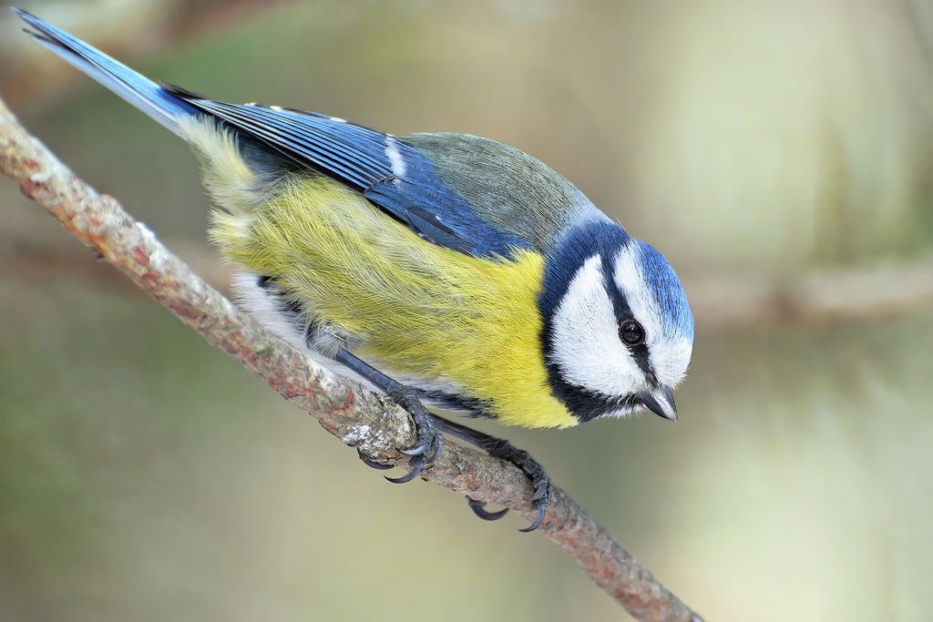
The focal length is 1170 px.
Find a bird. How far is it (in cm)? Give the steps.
Position in the image: (428, 265)
Edges: (13, 8), (675, 410)
Size in the image = √((675 - 13)² + (410 - 8)²) = 774 px
Actual size ≈ 10.5 cm
Distance from the camera = focal length · actual size / size in the image = 1170 · 10.5 / 774 = 15.9 cm
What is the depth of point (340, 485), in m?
0.220
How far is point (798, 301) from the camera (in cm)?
19.7
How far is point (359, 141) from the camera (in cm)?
17.3
